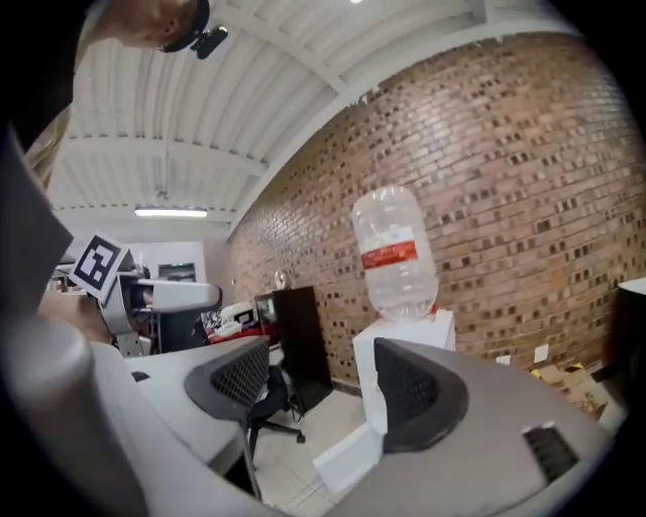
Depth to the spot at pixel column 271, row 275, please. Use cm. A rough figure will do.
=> Depth: 187 cm.
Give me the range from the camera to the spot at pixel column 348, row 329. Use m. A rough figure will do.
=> Close to 1.13 m.
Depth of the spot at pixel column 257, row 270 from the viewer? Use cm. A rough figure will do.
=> About 212 cm.
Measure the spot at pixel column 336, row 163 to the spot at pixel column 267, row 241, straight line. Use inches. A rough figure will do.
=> approx 49 in
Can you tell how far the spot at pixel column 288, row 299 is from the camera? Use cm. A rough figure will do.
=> It's roughly 112 cm from the lens.
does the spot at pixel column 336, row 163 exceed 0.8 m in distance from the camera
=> yes
